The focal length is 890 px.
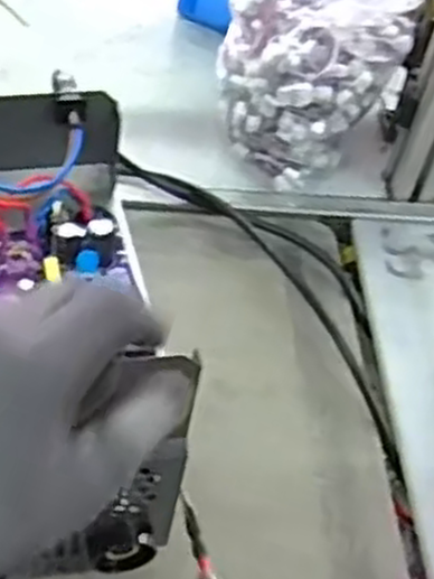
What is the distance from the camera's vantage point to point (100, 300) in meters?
0.307

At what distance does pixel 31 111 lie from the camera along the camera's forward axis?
0.525 metres

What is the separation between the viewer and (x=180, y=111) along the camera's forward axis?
86.5 cm

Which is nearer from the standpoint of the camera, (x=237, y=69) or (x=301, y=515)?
(x=301, y=515)

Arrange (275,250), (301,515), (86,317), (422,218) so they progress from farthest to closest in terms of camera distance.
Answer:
(422,218)
(275,250)
(301,515)
(86,317)

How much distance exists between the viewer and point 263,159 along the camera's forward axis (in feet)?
2.605

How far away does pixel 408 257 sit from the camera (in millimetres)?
762

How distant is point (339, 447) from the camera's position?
62.8 centimetres

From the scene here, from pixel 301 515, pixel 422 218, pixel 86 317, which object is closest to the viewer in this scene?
pixel 86 317

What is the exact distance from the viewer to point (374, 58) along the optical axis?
741 mm

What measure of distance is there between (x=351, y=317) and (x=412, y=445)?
112 mm

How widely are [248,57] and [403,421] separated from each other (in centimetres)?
32.1

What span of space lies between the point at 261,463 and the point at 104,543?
0.146 metres

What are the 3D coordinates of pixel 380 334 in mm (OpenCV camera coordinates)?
(125, 34, 706)

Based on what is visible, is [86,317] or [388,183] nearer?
[86,317]

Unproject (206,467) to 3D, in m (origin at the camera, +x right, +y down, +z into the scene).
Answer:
(-0.008, 0.120, 0.612)

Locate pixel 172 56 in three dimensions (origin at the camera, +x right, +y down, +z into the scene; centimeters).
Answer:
(-4.6, -23.9, 90.9)

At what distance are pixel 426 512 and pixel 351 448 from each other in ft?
0.202

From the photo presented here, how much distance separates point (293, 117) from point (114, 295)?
465 millimetres

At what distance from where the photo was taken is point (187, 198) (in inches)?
29.77

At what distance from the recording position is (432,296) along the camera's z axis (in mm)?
735

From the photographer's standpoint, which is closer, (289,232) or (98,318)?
(98,318)

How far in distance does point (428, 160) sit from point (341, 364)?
21.8 centimetres
